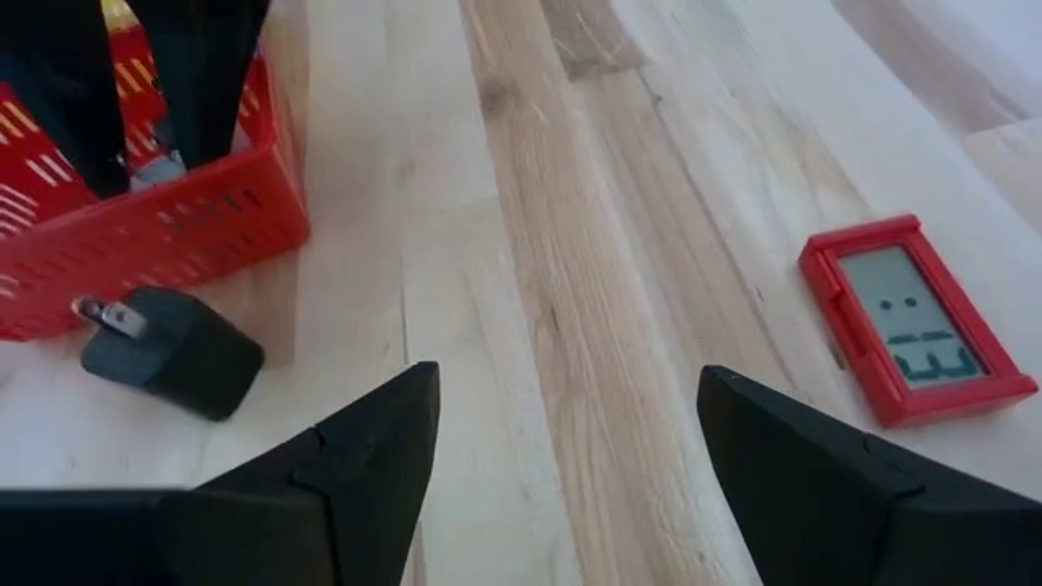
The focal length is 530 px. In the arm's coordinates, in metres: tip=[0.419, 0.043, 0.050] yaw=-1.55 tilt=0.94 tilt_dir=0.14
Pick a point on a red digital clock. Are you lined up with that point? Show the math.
Red digital clock: at (915, 318)
Spot straight below the gripper: (591, 467)
Gap right in the image ~ 0.100 m
Gap up in the image ~ 0.036 m
Image right, in the arm's axes = (cos(yaw), sin(yaw)) = (cos(-1.55), sin(-1.55)) = (0.021, -1.000)
Image up, in the arm's axes = (-sin(yaw), cos(yaw)) = (1.000, 0.021)
Move = gap right * image right + gap up * image up = 0.100 * (0.021, -1.000) + 0.036 * (1.000, 0.021) = (0.038, -0.099) m
Target = tip + move = (0.419, 0.043) + (0.038, -0.099) = (0.457, -0.056) m
Distance to move = sqrt(0.038**2 + (-0.099)**2) = 0.106 m
Lined up (within 0.02 m)? 0.106 >= 0.02, so no
